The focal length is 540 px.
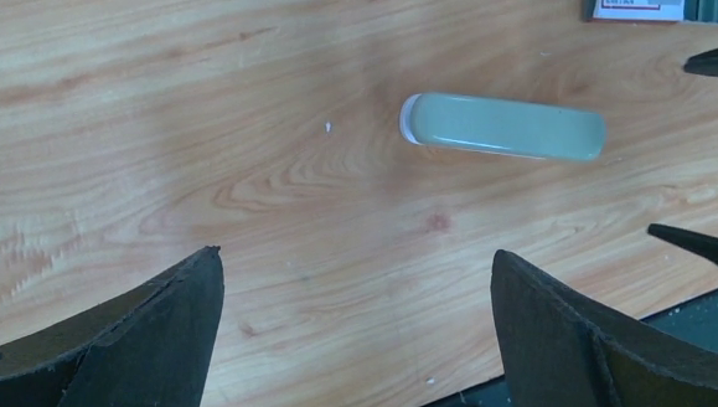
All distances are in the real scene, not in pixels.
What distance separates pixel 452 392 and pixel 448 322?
49 mm

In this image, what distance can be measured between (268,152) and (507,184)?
15.2 cm

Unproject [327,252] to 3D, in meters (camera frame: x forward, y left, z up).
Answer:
(0.321, 0.018, -0.029)

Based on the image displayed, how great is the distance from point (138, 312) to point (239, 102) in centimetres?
21.6

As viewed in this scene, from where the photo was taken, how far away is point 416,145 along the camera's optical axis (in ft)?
1.06

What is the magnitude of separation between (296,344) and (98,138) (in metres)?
0.16

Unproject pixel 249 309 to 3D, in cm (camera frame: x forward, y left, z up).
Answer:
(31.5, 6.4, -6.2)

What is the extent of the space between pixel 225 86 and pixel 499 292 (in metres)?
0.21

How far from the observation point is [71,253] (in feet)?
0.94

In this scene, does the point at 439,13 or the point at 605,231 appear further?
the point at 605,231

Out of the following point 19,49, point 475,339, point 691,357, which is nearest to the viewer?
point 691,357

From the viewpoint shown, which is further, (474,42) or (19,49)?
(474,42)

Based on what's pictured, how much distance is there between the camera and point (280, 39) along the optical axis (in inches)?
11.71

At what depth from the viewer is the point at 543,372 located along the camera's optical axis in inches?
4.22

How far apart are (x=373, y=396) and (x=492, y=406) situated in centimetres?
8.4

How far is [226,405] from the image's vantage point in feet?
1.05

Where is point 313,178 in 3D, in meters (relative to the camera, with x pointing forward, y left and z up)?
(0.313, 0.027, 0.015)

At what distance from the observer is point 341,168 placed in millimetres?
316

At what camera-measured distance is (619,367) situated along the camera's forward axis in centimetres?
7.8

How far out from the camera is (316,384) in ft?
1.09

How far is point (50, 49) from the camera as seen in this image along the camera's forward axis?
0.892 feet

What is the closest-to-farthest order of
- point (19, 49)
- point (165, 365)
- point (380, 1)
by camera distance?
point (165, 365) < point (19, 49) < point (380, 1)

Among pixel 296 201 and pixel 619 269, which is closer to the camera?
pixel 296 201
